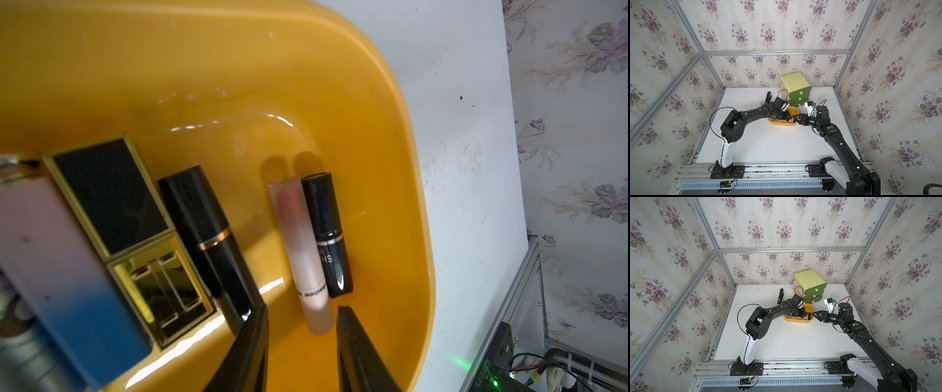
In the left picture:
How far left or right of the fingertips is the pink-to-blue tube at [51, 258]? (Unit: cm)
Left by 8.4 cm.
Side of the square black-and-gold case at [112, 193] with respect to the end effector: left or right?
Left.
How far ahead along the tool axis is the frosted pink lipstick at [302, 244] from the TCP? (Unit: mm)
39 mm.
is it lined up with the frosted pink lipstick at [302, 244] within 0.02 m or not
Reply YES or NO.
YES.
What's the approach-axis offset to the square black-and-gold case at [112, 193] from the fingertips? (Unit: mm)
7 mm.
